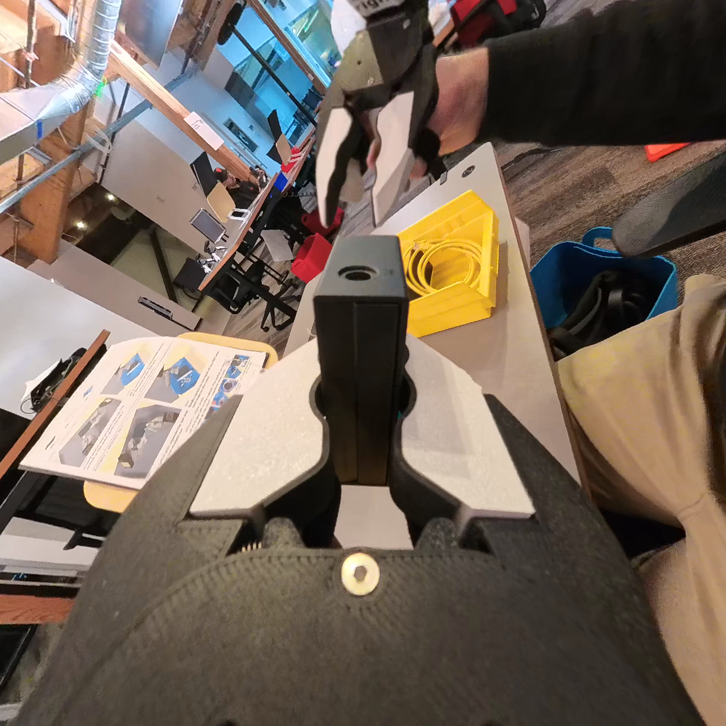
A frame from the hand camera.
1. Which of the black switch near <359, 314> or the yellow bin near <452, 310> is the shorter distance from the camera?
the black switch
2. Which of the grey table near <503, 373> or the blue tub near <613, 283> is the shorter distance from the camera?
the grey table
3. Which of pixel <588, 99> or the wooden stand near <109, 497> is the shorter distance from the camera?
pixel <588, 99>
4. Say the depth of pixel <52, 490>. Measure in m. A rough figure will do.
1.70 m
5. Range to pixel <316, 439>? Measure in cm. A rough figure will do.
8 cm
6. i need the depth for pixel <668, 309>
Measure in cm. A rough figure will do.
76 cm
